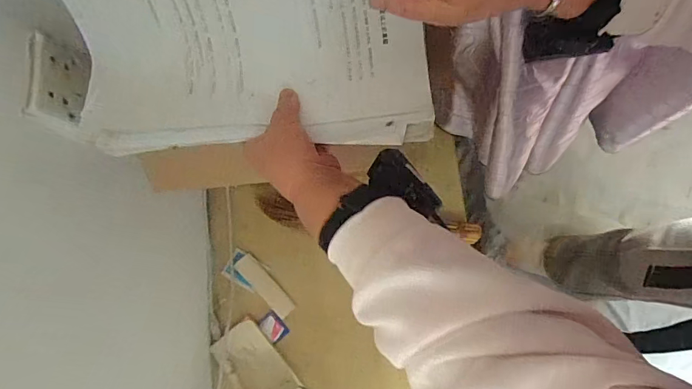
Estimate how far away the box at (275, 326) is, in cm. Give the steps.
Endpoints: (263, 317), (283, 339)
Actual span ≈ 4.6 cm
Apparent span = √((283 − 263)² + (339 − 317)²) = 30 px
Focal length ≈ 420 px
Depth = focal length × actual span ÷ apparent span = 420 × 4.6 ÷ 30 = 64.4 cm
